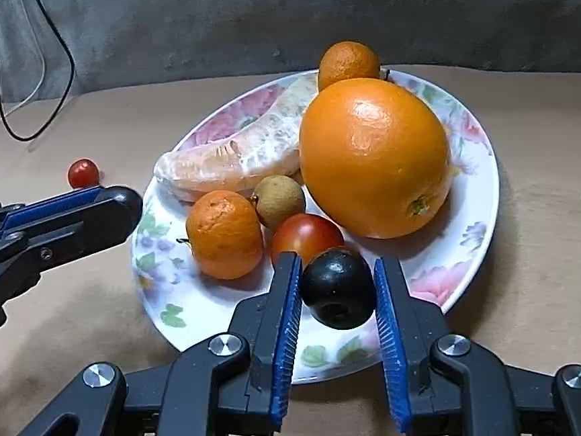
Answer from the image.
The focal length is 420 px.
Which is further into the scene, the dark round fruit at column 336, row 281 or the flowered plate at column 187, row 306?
The flowered plate.
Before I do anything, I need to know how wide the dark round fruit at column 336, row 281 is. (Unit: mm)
Somewhere near 20 millimetres.
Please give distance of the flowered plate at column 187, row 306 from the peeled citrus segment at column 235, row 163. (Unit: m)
Best guess: 0.077 metres.
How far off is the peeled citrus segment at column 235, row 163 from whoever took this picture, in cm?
About 21.0 centimetres from the camera.
